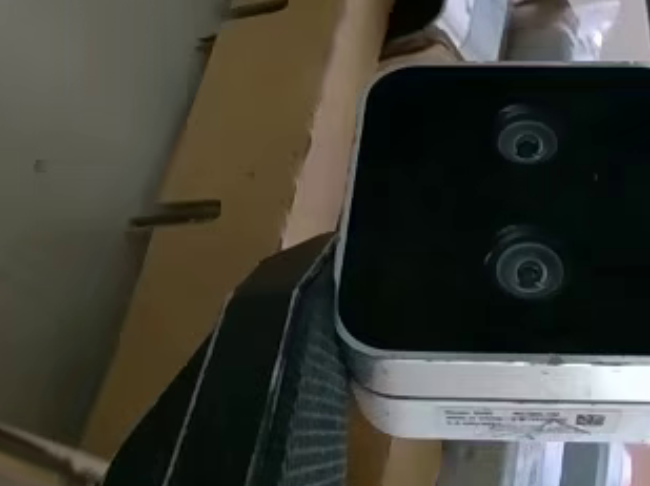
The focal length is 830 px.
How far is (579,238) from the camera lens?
89 mm

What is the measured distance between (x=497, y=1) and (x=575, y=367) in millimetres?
123

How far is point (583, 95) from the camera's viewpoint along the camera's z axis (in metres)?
0.100

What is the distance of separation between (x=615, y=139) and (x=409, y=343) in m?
0.036

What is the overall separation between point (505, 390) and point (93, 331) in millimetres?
94

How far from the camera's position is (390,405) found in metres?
0.094

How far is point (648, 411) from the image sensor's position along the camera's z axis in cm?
8.8

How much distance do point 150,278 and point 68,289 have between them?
0.051 feet

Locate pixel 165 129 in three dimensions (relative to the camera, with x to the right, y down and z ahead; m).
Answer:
(-0.033, -0.024, 0.178)

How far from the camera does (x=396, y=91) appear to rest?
0.105 m

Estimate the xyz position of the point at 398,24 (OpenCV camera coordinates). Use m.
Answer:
(0.015, -0.046, 0.171)

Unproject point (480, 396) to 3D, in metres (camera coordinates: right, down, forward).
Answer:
(0.017, 0.016, 0.089)

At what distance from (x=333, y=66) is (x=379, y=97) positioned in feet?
0.188

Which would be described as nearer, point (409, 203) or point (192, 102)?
point (409, 203)

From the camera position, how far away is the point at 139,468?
67mm

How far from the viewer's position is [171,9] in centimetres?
18.4

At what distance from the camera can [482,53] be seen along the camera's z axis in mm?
176

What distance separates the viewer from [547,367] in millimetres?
82

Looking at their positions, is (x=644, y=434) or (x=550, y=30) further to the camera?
(x=550, y=30)

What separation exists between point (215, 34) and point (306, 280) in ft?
0.384

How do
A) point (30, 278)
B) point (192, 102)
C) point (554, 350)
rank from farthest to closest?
point (192, 102) > point (30, 278) > point (554, 350)

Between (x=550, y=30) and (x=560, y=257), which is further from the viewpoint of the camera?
(x=550, y=30)

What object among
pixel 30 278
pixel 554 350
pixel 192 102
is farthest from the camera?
pixel 192 102
